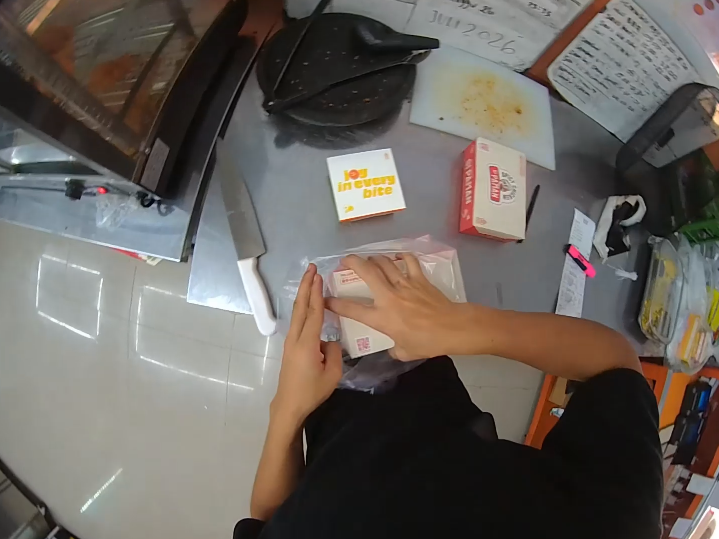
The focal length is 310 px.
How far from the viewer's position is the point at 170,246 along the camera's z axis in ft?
1.578

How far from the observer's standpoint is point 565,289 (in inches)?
22.05

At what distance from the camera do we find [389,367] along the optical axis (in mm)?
393

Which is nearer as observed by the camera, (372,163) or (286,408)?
(286,408)

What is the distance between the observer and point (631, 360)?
9.22 inches

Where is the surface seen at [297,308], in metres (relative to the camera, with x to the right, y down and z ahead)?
(-0.070, 0.044, 0.343)

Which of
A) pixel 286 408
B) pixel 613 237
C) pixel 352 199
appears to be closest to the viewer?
pixel 286 408

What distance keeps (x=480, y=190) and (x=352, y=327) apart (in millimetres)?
318

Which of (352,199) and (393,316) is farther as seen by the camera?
(352,199)

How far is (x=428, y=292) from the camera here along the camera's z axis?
33.6 cm

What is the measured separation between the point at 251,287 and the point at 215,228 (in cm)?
12.5

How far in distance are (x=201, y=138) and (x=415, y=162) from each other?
412mm

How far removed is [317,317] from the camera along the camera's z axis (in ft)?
1.091

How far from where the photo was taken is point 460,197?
544 mm

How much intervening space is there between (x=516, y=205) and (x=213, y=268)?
534mm

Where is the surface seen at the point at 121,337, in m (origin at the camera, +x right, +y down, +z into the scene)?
(-1.248, 0.329, 1.215)

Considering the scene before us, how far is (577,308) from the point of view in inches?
21.86

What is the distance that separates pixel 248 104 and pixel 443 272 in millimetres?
484

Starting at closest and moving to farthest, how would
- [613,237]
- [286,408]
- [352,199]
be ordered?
[286,408]
[352,199]
[613,237]

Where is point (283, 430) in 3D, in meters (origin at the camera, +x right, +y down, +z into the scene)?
(-0.092, 0.186, 0.317)

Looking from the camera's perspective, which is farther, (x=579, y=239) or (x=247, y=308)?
(x=579, y=239)

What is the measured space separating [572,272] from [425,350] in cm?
48.1

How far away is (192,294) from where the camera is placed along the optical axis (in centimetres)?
48.1
